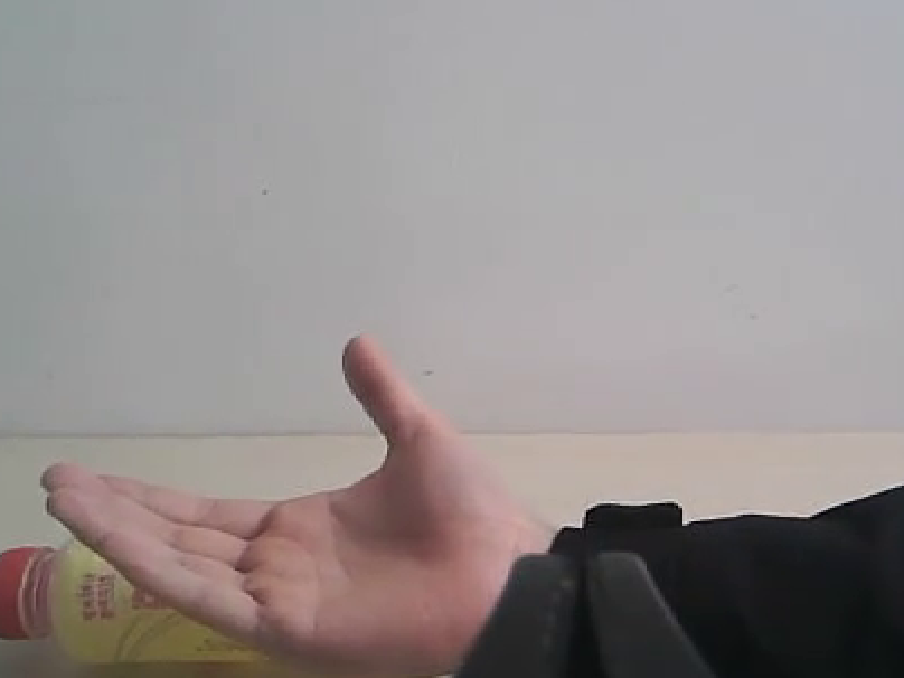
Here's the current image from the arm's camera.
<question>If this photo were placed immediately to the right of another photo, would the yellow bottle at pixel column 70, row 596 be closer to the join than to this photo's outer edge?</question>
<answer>yes</answer>
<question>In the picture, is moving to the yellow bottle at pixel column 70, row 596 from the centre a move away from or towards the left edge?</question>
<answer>towards</answer>
